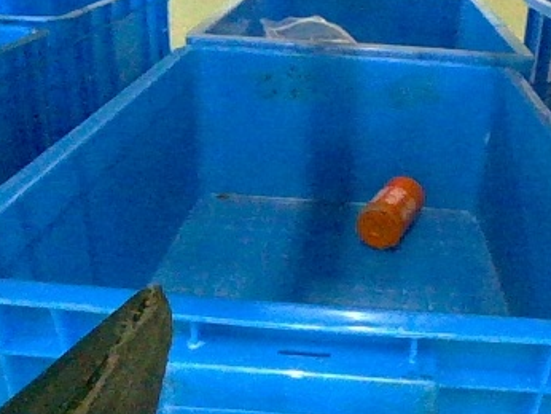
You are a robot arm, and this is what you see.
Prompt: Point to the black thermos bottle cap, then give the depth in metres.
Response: no black thermos bottle cap in this image

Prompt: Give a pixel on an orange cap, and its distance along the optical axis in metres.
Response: x=389, y=214, 0.587 m

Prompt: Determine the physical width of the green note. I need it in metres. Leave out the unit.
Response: not visible

